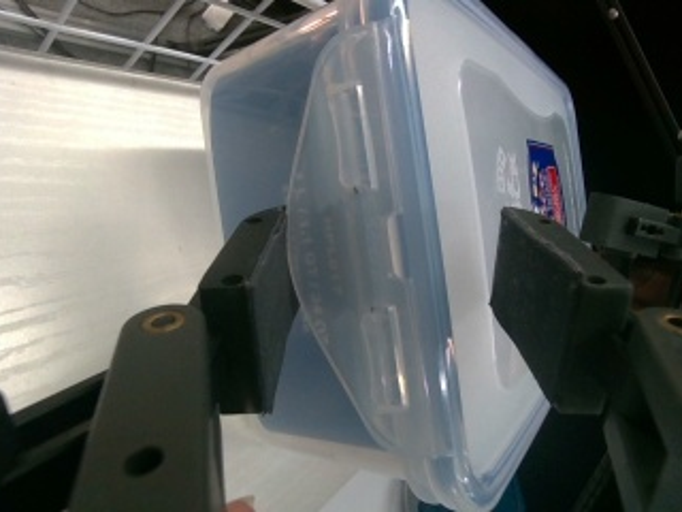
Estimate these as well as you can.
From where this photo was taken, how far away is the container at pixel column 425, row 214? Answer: 4.0 in
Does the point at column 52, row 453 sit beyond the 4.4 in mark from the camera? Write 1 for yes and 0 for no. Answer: 0
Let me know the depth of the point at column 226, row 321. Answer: 3.3 in
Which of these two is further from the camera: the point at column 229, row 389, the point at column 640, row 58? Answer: the point at column 640, row 58
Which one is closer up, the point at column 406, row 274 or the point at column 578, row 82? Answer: the point at column 406, row 274
